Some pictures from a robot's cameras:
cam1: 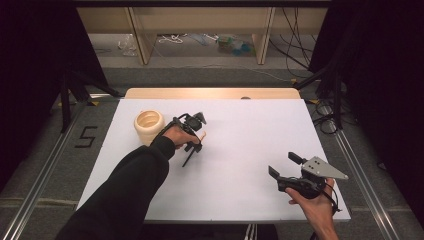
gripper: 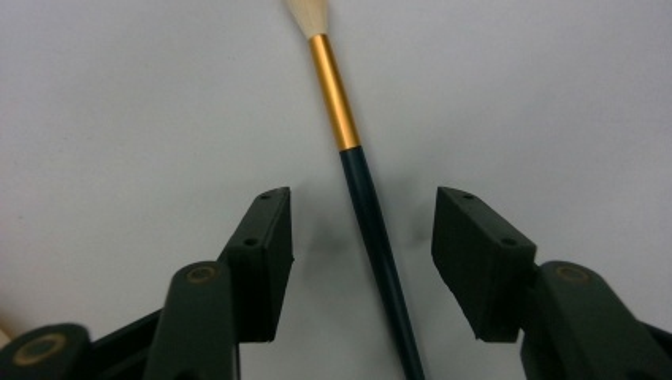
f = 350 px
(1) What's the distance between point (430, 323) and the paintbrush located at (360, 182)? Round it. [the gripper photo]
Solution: roughly 2 inches
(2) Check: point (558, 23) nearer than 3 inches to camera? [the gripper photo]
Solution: no
